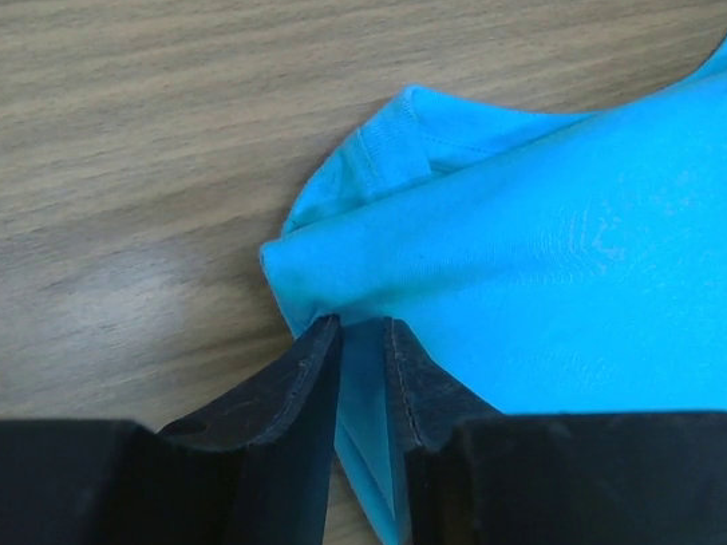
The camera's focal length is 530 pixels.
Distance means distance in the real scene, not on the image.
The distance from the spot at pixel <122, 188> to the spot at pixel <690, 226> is 7.2 inches.
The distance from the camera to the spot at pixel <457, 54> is 6.6 inches.
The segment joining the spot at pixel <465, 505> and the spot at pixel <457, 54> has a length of 6.4 inches.
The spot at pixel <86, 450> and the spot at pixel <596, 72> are 7.7 inches apart.
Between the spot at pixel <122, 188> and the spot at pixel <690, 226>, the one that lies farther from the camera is the spot at pixel <690, 226>.
